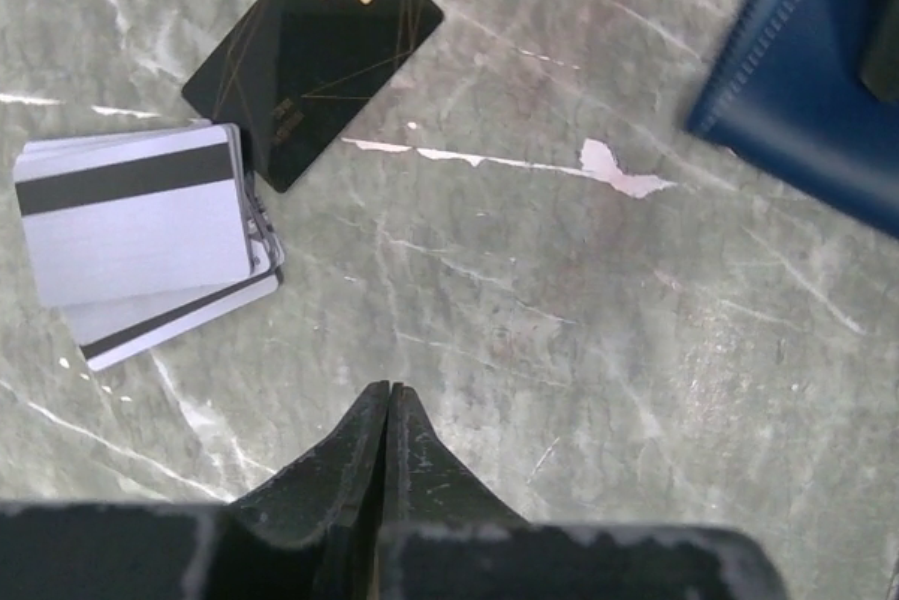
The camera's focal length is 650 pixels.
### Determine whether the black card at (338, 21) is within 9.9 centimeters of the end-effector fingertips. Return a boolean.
False

